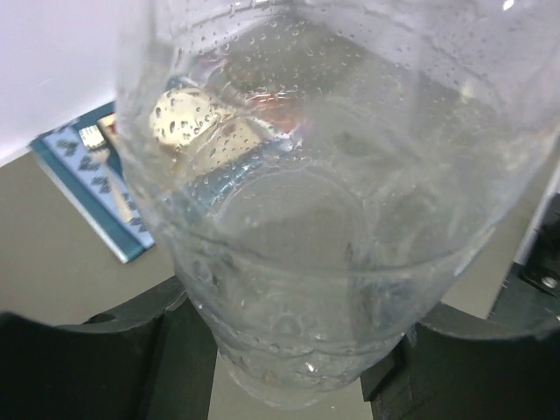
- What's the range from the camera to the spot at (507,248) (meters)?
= 0.519
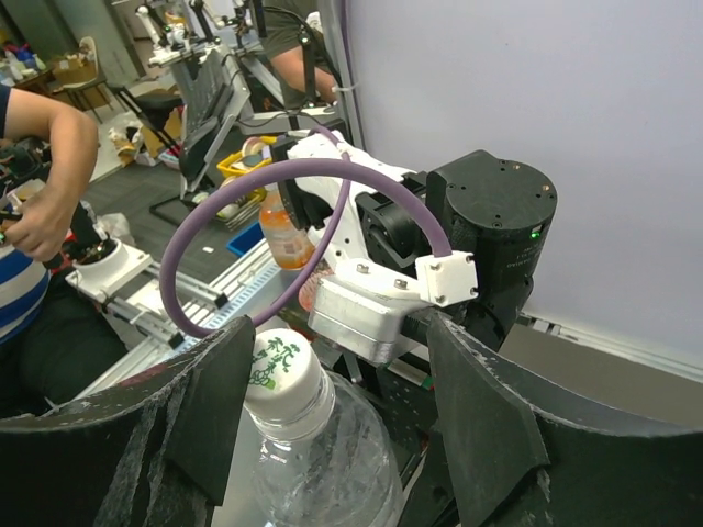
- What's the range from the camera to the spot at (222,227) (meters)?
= 2.659
